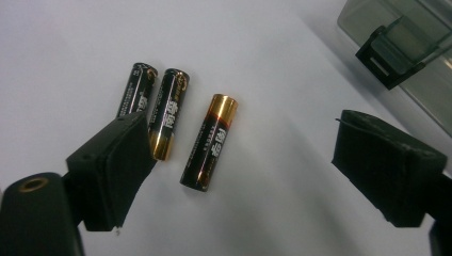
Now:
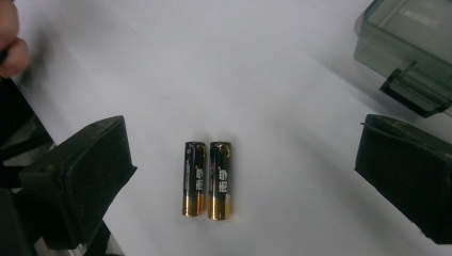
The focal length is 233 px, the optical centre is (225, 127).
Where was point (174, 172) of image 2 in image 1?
[109, 100]
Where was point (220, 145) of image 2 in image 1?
[179, 72]
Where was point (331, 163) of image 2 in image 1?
[293, 120]
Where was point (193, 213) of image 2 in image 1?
hidden
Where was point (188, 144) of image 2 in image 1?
[137, 65]
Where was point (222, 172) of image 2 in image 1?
[172, 104]
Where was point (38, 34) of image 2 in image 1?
out of view
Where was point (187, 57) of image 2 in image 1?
out of view
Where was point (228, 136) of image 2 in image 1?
[188, 72]
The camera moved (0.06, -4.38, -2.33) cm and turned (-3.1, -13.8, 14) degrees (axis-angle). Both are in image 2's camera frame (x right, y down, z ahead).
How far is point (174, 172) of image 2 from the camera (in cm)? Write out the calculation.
Match in image 1: (109, 100)
Lens distortion: small
Corrected for the turn = (109, 100) rotated by (3.1, 13.8, -14) degrees = (168, 110)
Shift in y = 110 - 172 = -62 px
Pixels from centre = 110 - 127 = -17 px
Depth = (focal length · move down - pixels from centre · move ahead) / shift = (233 · (-4.38) - (-17) · (-2.33)) / (-62) = (-1020.54 - 39.61) / (-62) = -1060.15 / (-62) = 17.1 cm
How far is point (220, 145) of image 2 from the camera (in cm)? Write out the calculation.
Match in image 1: (179, 72)
Lens distortion: small
Corrected for the turn = (179, 72) rotated by (3.1, 13.8, -14) degrees = (222, 66)
Shift in y = 66 - 145 = -79 px
Pixels from centre = 66 - 127 = -61 px
Depth = (focal length · move down - pixels from centre · move ahead) / shift = (233 · (-4.38) - (-61) · (-2.33)) / (-79) = (-1020.54 - 142.13) / (-79) = -1162.67 / (-79) = 14.7 cm
